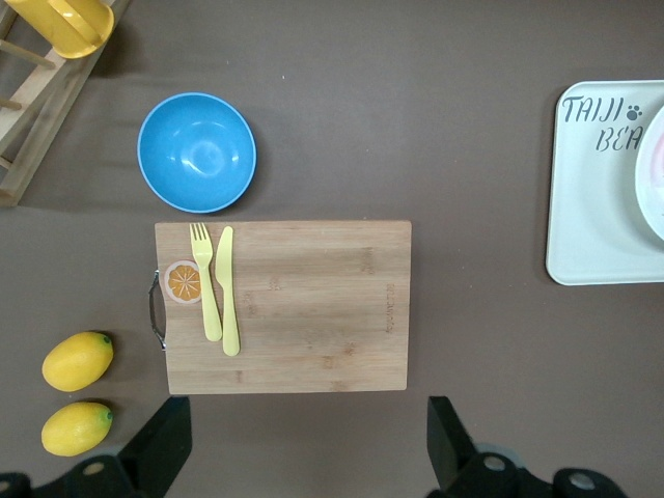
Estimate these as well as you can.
<question>Work out how far the wooden cutting board @ (x=301, y=307) is from the camera's viewpoint. Report lengths in inches.</question>
<answer>21.1 inches.</answer>
<question>What's the depth of point (x=637, y=477) in this frame in inches?</question>
<answer>24.0 inches.</answer>
<question>Checking: how far is point (x=637, y=477) from the wooden cutting board @ (x=301, y=307) in inches?</question>
<answer>22.8 inches.</answer>
<question>depth of point (x=531, y=322)
Report lengths in inches.</question>
<answer>22.1 inches.</answer>
<question>camera to point (x=88, y=430) distance pls
Report lengths in inches.</question>
<answer>20.2 inches.</answer>
